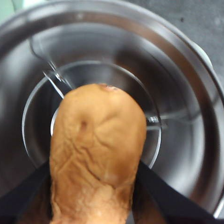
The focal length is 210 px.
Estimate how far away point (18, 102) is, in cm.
15.6
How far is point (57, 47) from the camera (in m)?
0.14
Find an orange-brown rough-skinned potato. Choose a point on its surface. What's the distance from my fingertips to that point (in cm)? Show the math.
Where the fingertips would meet: pixel (92, 161), depth: about 12.3 cm
Orange-brown rough-skinned potato: pixel (96, 154), depth: about 9.0 cm
Ahead = object depth - fingertip depth = 9.0 - 12.3 = -3.3 cm
Right of the fingertips: about 0.1 cm
Down from the fingertips: about -1.1 cm
Total distance = sqrt(ahead^2 + right^2 + down^2) = sqrt((-3.3)^2 + 0.1^2 + (-1.1)^2) = 3.5 cm
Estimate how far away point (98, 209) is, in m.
0.09
